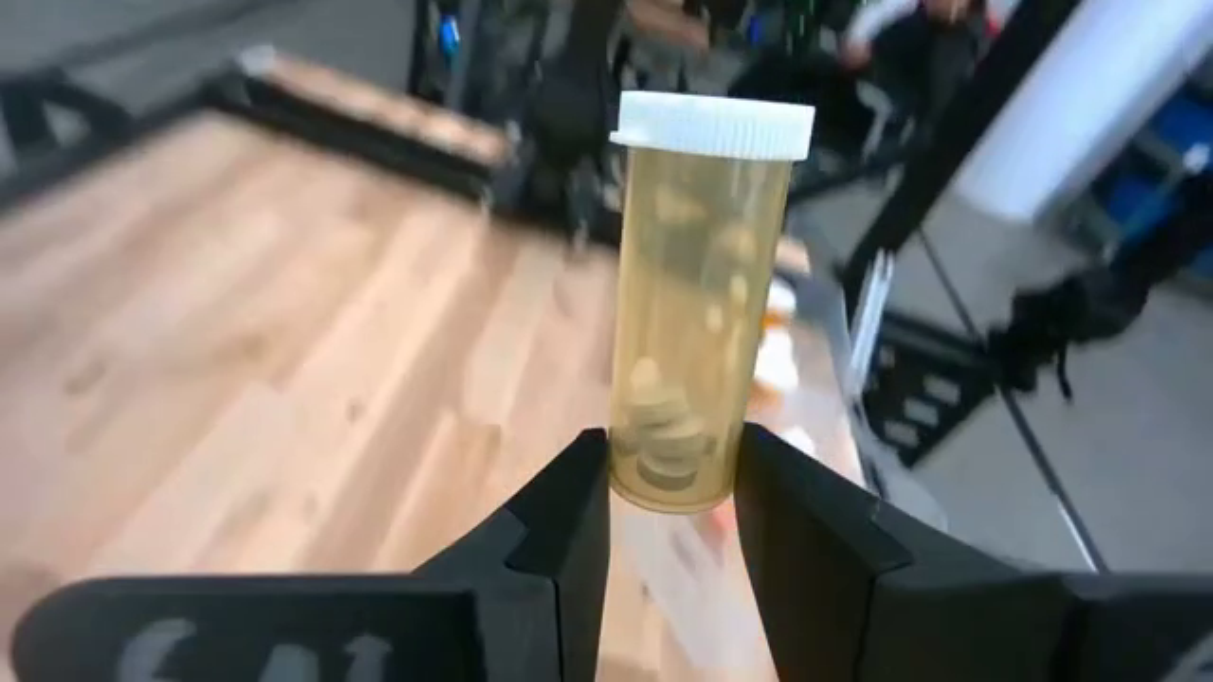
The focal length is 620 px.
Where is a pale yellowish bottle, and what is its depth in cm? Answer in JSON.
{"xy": [713, 144], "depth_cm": 7.8}
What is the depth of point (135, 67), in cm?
226.6
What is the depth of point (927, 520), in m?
0.437
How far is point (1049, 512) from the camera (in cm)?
202.9
